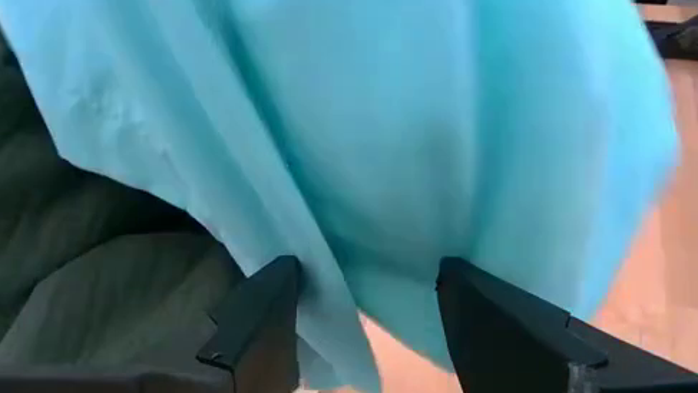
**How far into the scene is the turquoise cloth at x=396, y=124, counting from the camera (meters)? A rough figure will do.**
Roughly 0.10 metres.

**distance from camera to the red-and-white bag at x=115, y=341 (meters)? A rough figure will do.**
I don't see a red-and-white bag.

